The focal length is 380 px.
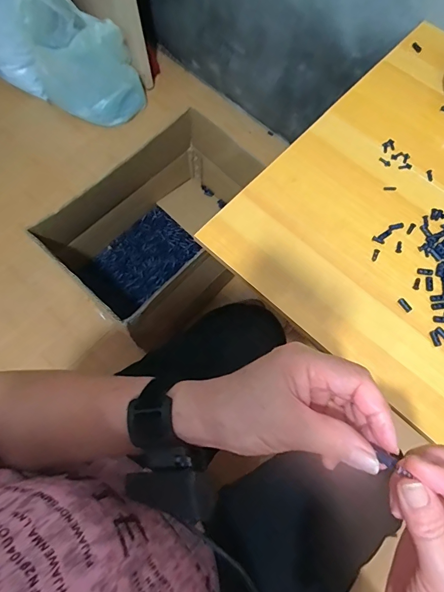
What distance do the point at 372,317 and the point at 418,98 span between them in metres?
0.373

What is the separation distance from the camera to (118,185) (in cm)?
84.7

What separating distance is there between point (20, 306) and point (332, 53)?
3.255ft

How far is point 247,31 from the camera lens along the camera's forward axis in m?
0.884

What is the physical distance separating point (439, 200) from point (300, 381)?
420 mm

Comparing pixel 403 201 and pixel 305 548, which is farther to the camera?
pixel 403 201

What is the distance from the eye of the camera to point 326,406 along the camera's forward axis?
29.0cm

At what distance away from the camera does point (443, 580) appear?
0.728 ft

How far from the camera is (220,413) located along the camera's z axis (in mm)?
259

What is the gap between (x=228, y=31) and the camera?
0.957 meters

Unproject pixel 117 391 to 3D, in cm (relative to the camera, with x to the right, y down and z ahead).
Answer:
(-8.1, 7.3, 30.7)

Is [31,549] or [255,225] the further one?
[255,225]

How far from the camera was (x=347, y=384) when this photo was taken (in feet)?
0.816

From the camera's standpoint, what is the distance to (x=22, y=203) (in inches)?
42.94

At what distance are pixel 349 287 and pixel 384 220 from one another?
113mm

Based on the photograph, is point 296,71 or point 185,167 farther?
point 185,167

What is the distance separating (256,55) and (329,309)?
2.525 feet

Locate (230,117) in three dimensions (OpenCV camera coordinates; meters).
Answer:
(0.027, -0.570, 1.182)

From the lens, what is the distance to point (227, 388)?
10.47 inches

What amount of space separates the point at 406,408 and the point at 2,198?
3.675ft

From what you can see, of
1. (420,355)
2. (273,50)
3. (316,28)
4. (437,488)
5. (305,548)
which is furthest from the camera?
(273,50)

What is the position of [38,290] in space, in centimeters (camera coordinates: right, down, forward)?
(-48.8, -1.6, 103.4)

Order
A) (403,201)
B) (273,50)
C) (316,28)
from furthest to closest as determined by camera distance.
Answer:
(273,50) → (316,28) → (403,201)
